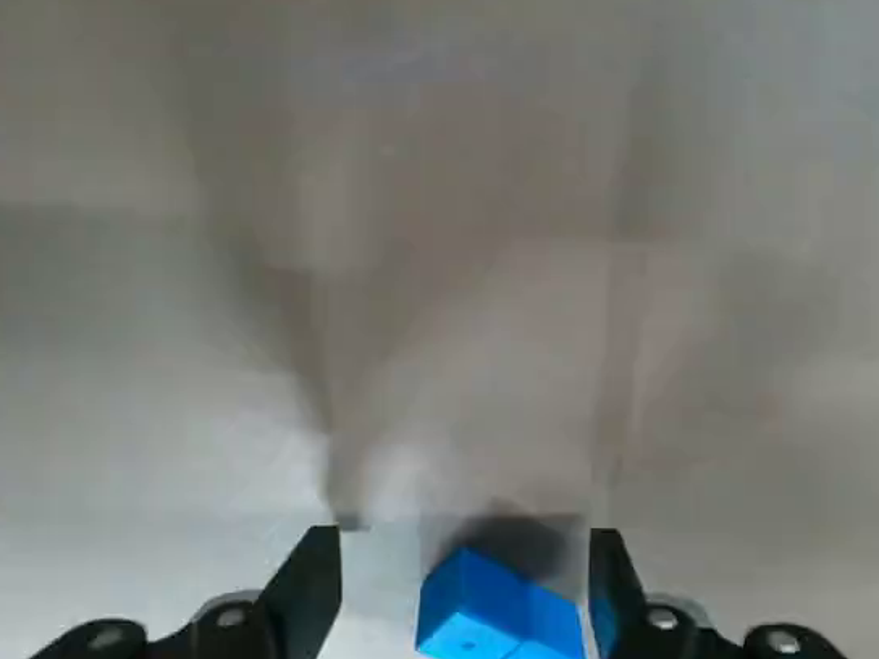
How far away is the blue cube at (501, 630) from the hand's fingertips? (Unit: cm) 2.0 cm
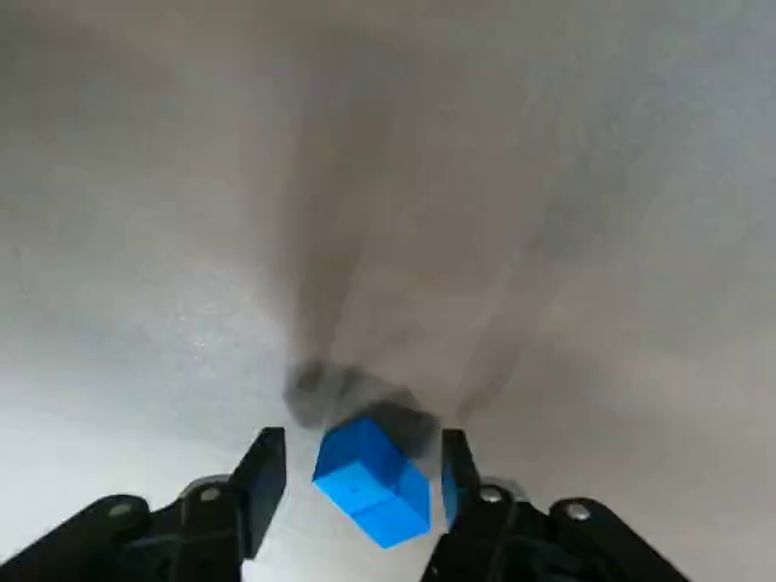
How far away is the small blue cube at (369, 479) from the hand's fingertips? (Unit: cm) 1.5 cm
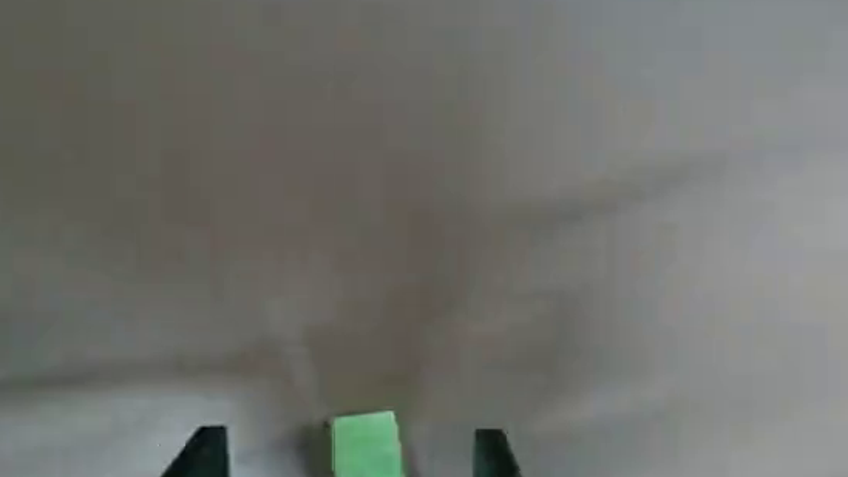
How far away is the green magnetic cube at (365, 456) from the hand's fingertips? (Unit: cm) 2.8 cm
